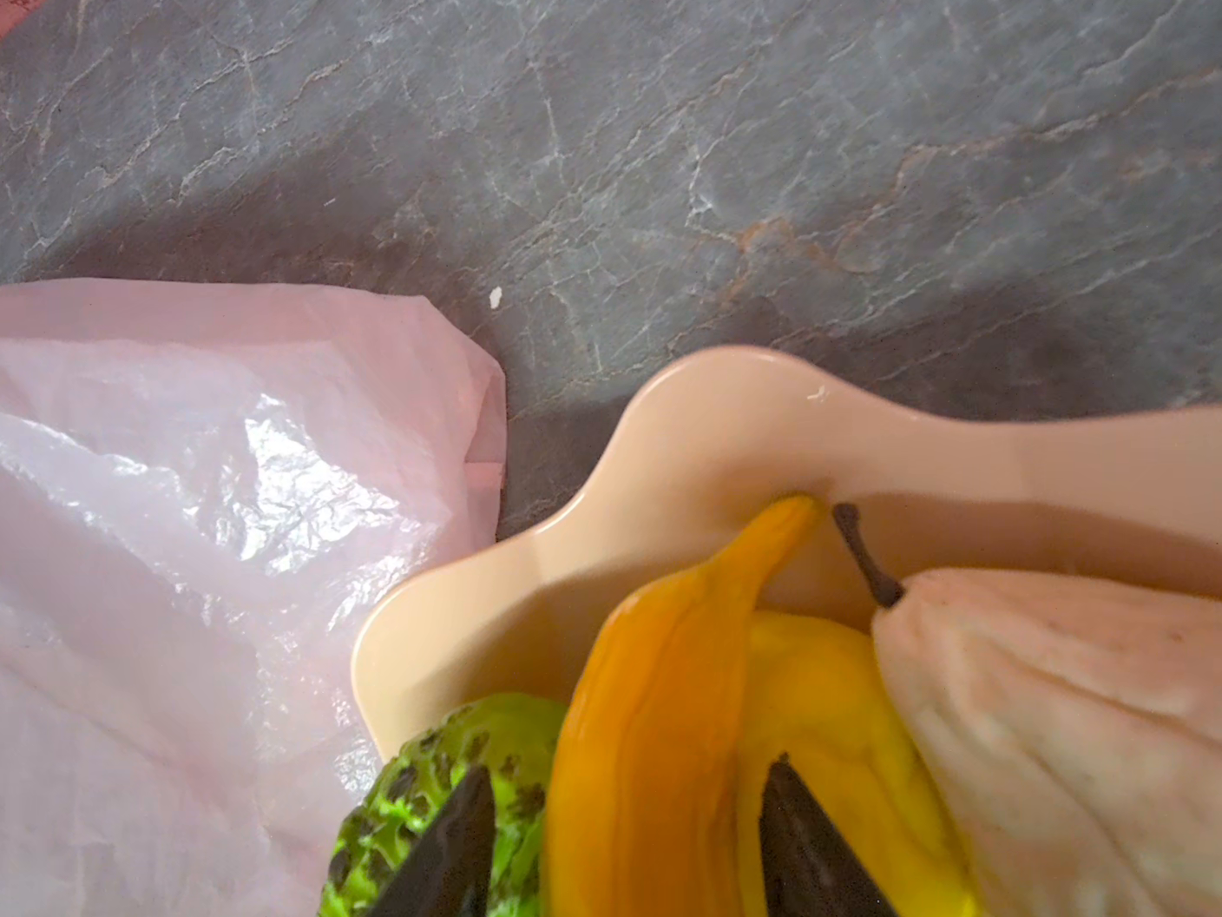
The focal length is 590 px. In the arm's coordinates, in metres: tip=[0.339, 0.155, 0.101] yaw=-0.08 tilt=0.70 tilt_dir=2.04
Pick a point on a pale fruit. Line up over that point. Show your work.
Pale fruit: at (1149, 730)
Where the gripper would land: (612, 804)
Gap right in the picture ≈ 0.072 m
Gap up in the picture ≈ 0.017 m
Picture right, in the arm's axes = (cos(yaw), sin(yaw)) = (cos(-0.08), sin(-0.08)) = (0.997, -0.080)
Picture up, in the arm's axes = (-sin(yaw), cos(yaw)) = (0.080, 0.997)
Move = gap right * picture right + gap up * picture up = 0.072 * (0.997, -0.080) + 0.017 * (0.080, 0.997) = (0.073, 0.011) m
New position = tip + move = (0.339, 0.155) + (0.073, 0.011) = (0.412, 0.166) m
Distance to move = sqrt(0.073^2 + 0.011^2) = 0.074 m
Lined up before moving (within 0.02 m)? 0.074 >= 0.02, so no
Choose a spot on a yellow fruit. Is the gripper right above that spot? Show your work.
Yellow fruit: at (835, 713)
Where the gripper would land: (612, 804)
Gap right in the picture ≈ 0.033 m
Gap up in the picture ≈ 0.011 m
Picture right, in the arm's axes = (cos(yaw), sin(yaw)) = (cos(-0.08), sin(-0.08)) = (0.997, -0.080)
Picture up, in the arm's axes = (-sin(yaw), cos(yaw)) = (0.080, 0.997)
Move = gap right * picture right + gap up * picture up = 0.033 * (0.997, -0.080) + 0.011 * (0.080, 0.997) = (0.034, 0.008) m
New position = tip + move = (0.339, 0.155) + (0.034, 0.008) = (0.373, 0.163) m
Distance to move = sqrt(0.034^2 + 0.008^2) = 0.035 m
Lined up (within 0.02 m)? 0.035 >= 0.02, so no
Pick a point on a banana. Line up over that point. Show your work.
Banana: at (654, 685)
Where the gripper would land: (612, 804)
Gap right in the picture ≈ 0.009 m
Gap up in the picture ≈ 0.019 m
Picture right, in the arm's axes = (cos(yaw), sin(yaw)) = (cos(-0.08), sin(-0.08)) = (0.997, -0.080)
Picture up, in the arm's axes = (-sin(yaw), cos(yaw)) = (0.080, 0.997)
Move = gap right * picture right + gap up * picture up = 0.009 * (0.997, -0.080) + 0.019 * (0.080, 0.997) = (0.010, 0.018) m
New position = tip + move = (0.339, 0.155) + (0.010, 0.018) = (0.349, 0.173) m
Distance to move = sqrt(0.010^2 + 0.018^2) = 0.021 m
Lined up before moving (within 0.02 m)? 0.021 >= 0.02, so no
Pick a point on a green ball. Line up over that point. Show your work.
Green ball: at (429, 776)
Where the gripper would land: (612, 804)
Gap right in the picture ≈ -0.039 m
Gap up in the picture ≈ -0.002 m
Picture right, in the arm's axes = (cos(yaw), sin(yaw)) = (cos(-0.08), sin(-0.08)) = (0.997, -0.080)
Picture up, in the arm's axes = (-sin(yaw), cos(yaw)) = (0.080, 0.997)
Move = gap right * picture right + gap up * picture up = -0.039 * (0.997, -0.080) + (-0.002) * (0.080, 0.997) = (-0.039, 0.001) m
New position = tip + move = (0.339, 0.155) + (-0.039, 0.001) = (0.300, 0.156) m
Distance to move = sqrt((-0.039)^2 + 0.001^2) = 0.039 m
Lined up before moving (within 0.02 m)? 0.039 >= 0.02, so no
